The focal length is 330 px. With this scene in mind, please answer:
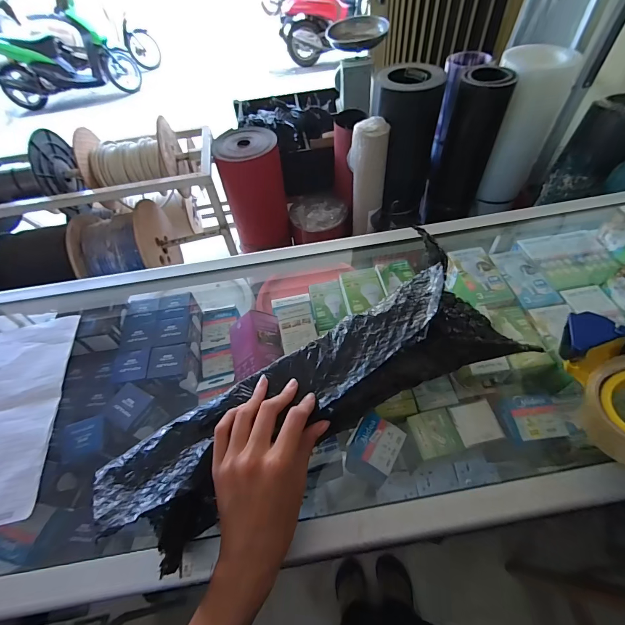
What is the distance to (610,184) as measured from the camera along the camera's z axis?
83.2cm

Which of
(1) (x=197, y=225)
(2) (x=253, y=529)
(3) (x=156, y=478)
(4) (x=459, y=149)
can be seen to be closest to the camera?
(2) (x=253, y=529)

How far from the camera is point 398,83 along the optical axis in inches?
42.76

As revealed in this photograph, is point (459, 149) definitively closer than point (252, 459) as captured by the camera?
No

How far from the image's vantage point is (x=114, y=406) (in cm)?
44.3

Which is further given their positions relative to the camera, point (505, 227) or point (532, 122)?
point (532, 122)

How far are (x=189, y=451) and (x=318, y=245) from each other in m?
0.355

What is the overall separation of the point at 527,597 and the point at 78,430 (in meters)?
1.413

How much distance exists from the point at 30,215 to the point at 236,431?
73.97 inches

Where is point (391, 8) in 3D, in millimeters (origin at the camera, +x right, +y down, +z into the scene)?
(421, -1621, 1742)

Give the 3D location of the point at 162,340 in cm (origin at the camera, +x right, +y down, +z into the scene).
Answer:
(-22.9, 4.3, 50.0)

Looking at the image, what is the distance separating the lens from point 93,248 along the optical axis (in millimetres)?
1112

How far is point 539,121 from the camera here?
1.221 metres

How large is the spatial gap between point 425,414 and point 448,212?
112.8 cm

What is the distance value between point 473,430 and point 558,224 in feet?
1.247

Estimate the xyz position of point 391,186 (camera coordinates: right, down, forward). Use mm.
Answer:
(321, -512, 1322)

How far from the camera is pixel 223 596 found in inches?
9.15

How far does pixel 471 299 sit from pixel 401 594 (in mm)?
1098

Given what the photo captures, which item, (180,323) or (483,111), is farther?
(483,111)

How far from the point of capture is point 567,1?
1.349 meters

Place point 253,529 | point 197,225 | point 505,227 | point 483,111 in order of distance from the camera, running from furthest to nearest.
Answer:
point 197,225 → point 483,111 → point 505,227 → point 253,529

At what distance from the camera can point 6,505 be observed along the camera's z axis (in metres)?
0.321

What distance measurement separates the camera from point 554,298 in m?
0.503
